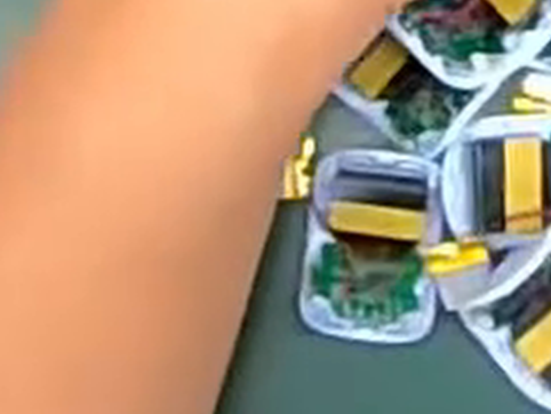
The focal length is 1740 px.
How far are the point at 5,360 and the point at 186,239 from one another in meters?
0.039

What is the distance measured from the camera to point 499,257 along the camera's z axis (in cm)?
39.0

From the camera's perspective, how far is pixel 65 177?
316 mm

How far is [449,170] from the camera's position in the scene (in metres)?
0.390

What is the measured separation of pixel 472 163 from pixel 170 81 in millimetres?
101

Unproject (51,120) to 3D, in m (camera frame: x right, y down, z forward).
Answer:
(-0.040, -0.016, 0.318)

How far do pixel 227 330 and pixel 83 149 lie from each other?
2.21 inches

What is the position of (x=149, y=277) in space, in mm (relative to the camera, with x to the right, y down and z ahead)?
(-23, 13, 324)

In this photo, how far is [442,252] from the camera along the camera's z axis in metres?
0.391

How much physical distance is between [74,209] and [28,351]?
0.027 m

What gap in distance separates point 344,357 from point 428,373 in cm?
2.1

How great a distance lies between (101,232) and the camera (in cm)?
31.5

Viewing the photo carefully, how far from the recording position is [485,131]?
388 millimetres

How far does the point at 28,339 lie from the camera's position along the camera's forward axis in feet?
1.041

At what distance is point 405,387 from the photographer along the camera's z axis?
41.4cm

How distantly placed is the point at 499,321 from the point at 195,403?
7.7cm

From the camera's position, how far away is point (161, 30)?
0.311 m

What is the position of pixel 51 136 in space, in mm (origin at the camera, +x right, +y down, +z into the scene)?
(-40, -13, 318)
